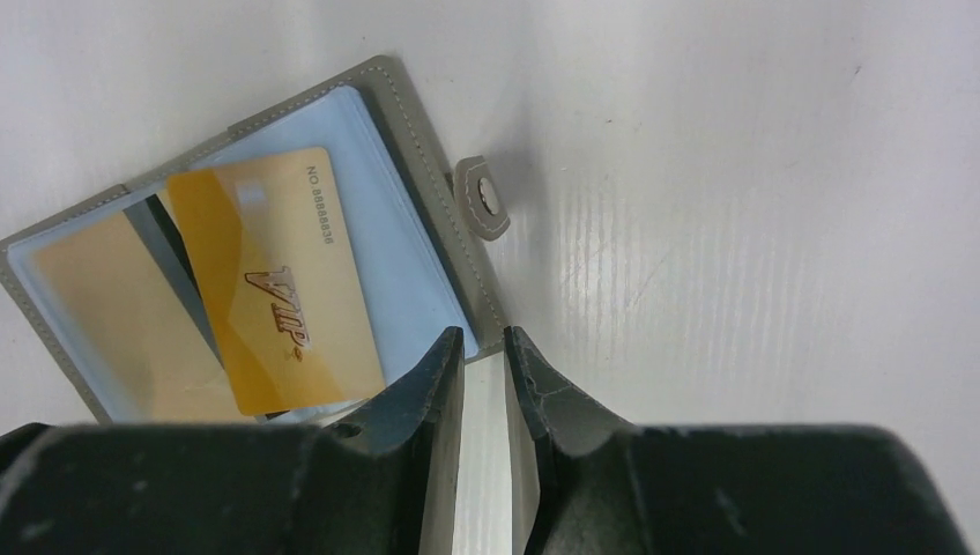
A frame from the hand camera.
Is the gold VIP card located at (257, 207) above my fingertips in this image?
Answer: yes
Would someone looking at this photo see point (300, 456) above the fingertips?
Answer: no
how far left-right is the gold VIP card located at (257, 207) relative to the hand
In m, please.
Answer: 0.073 meters left
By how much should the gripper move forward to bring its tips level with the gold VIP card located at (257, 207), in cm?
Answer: 3.9 centimeters
